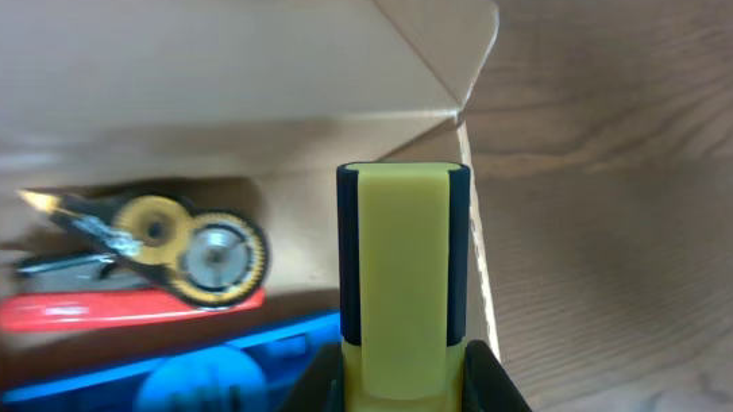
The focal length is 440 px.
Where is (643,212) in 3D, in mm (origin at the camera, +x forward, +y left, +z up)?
(334, -221, -5)

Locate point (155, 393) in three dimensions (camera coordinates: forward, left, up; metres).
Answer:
(0.189, 0.089, -0.079)

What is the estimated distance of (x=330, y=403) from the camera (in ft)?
0.235

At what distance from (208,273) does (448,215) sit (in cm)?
15.1

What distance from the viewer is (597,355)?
0.307 metres

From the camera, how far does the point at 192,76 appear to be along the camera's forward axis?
6.15 inches

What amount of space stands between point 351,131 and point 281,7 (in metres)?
0.084

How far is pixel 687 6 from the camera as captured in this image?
1.224ft

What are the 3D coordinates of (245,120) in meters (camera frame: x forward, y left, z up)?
(0.144, 0.039, 0.027)

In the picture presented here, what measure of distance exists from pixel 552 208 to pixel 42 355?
30.1 cm

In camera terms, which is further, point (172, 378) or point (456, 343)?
point (172, 378)

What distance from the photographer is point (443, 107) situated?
16.6cm

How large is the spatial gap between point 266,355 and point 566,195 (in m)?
0.230

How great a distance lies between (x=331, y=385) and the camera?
0.075 meters

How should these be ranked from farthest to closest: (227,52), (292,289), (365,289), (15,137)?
(292,289)
(227,52)
(15,137)
(365,289)

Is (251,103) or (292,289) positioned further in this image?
(292,289)

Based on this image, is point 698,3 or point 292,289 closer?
point 292,289

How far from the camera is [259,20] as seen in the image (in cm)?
19.7

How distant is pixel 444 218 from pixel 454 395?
33 millimetres

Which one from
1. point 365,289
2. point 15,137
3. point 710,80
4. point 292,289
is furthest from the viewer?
point 710,80

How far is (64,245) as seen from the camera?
0.662ft

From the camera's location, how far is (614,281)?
0.318 meters

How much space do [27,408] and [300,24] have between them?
0.196m
